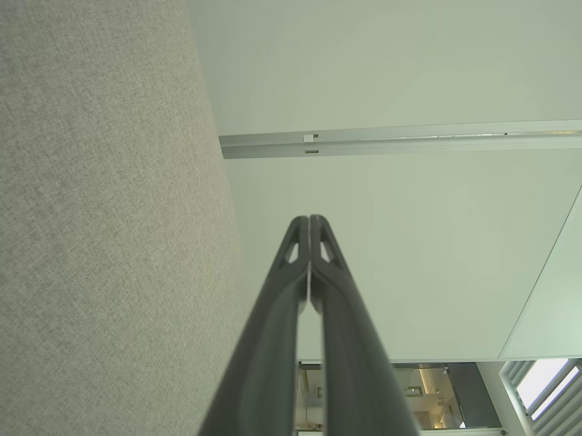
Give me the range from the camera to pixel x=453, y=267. Close to 37.3in.
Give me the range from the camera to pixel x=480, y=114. Close to 26.4in.
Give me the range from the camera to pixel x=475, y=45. Close to 23.3in.
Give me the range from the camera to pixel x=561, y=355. Close to 44.6in.
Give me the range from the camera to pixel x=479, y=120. Close to 26.6in.
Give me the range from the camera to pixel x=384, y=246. Close to 36.3in.
